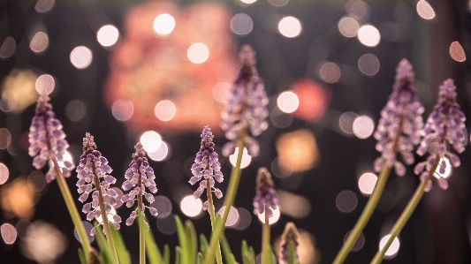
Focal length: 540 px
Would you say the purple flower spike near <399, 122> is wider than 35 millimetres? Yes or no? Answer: No.
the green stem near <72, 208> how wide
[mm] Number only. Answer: 4
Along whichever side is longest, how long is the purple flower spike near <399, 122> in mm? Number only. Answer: 46
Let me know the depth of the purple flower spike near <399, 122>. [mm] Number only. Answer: 224
